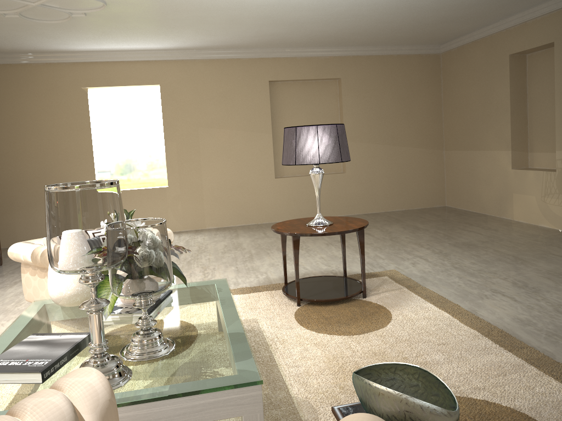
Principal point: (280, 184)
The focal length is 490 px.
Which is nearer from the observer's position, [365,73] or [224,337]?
[224,337]

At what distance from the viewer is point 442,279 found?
11.9 ft

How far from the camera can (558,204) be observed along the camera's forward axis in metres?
5.08

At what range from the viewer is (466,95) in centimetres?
653

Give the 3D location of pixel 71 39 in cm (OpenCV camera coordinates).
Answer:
(-233, -161, 539)

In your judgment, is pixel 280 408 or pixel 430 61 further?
pixel 430 61

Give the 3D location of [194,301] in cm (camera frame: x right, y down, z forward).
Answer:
(-115, 155, 640)

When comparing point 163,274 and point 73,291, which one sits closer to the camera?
point 163,274

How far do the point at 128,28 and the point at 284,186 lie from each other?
9.41 feet

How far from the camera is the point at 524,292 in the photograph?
3218 mm

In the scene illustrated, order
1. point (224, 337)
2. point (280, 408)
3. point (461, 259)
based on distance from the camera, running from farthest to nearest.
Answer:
1. point (224, 337)
2. point (461, 259)
3. point (280, 408)

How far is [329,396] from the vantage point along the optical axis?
2.03 meters

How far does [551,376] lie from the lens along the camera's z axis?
2084 millimetres

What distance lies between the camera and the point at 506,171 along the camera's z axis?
5843mm

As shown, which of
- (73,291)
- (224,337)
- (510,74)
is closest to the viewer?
(73,291)

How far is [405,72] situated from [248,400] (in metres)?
6.16

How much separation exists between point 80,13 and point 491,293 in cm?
412

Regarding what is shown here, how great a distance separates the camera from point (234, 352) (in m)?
6.01

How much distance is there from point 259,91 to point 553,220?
385 centimetres

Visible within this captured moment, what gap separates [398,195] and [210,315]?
10.3 feet

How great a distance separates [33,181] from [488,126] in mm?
5760

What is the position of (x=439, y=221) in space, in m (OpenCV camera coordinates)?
(1.96, 0.46, 6.00)

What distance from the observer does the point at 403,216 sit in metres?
6.58
